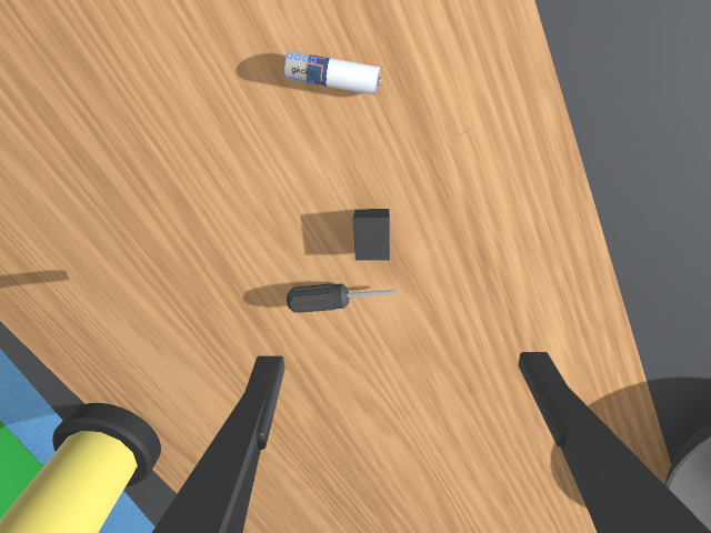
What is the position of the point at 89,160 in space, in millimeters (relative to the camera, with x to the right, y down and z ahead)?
(-171, -68, 273)

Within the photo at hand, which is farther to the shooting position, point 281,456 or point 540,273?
point 281,456

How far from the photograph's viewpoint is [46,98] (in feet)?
0.843

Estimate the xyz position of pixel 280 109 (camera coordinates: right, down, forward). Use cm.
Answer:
(-4.4, -9.2, 24.9)

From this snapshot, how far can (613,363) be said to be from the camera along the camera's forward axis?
31.2 cm

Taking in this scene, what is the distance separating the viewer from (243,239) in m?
0.290

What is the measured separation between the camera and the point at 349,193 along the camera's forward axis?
26.9 centimetres

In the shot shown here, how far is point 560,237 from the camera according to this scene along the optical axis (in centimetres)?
27.1

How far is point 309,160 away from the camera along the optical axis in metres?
0.261

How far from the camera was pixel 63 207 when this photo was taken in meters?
0.290

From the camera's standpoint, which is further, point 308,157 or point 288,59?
point 308,157

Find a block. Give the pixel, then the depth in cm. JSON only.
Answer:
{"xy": [371, 234], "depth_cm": 26.3}

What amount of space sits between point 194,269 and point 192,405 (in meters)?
0.137

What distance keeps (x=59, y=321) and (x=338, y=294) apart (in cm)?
23.0

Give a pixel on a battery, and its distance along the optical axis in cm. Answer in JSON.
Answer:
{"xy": [331, 72], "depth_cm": 22.5}

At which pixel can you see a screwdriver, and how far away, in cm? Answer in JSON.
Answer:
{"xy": [323, 297], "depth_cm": 28.6}

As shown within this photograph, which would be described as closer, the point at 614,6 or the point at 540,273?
the point at 614,6

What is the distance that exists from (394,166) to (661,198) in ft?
0.528

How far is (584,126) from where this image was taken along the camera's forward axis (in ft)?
0.787

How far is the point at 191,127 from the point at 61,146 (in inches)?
3.48
